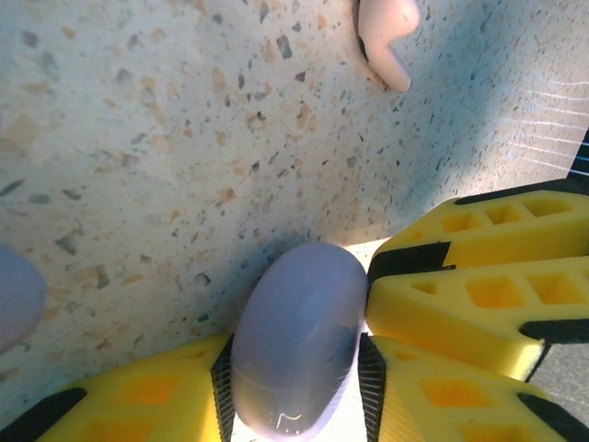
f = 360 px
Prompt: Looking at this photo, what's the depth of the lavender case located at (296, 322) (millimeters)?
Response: It's 71 millimeters away.

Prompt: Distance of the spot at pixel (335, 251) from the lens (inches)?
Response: Maybe 3.4 inches.

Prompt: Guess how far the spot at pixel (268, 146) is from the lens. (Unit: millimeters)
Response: Maybe 79 millimeters.

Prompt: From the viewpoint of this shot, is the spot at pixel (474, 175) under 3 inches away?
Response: Nope.

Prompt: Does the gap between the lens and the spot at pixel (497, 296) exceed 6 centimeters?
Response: Yep.

